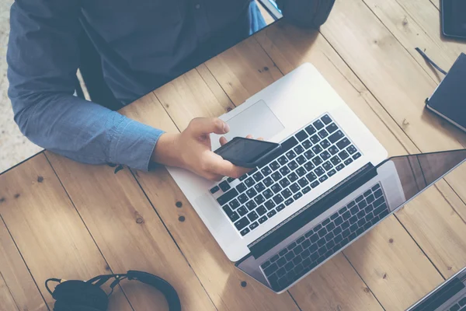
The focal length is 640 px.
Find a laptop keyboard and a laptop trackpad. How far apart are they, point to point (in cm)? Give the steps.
Laptop keyboard: at (286, 175), depth ≈ 123.1 cm
Laptop trackpad: at (252, 124), depth ≈ 127.8 cm
Offset in the image plane ≈ 12.1 cm
Depth offset = 127.8 − 123.1 = 4.7 cm
Straight-line distance = √(offset in the image plane² + depth offset²) = √(12.1² + 4.7²) = 13.0 cm
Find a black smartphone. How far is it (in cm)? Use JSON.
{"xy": [248, 152], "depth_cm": 117.5}
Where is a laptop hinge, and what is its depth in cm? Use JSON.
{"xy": [313, 211], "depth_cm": 120.8}
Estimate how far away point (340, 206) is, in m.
1.208
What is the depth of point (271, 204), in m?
1.219
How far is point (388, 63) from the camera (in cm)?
132.5
